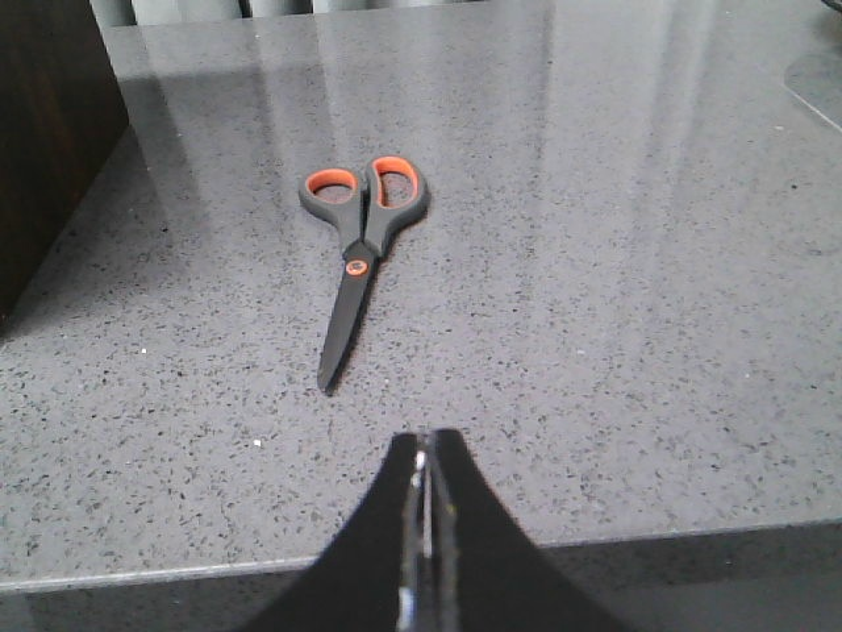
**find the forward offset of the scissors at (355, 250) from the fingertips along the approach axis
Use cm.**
23.7 centimetres

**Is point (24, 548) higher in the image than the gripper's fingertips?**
no

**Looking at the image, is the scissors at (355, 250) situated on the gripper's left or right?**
left

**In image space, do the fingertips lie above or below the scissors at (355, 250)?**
below

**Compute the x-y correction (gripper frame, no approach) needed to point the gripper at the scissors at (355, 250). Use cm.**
left by 3.5 centimetres; down by 2.5 centimetres

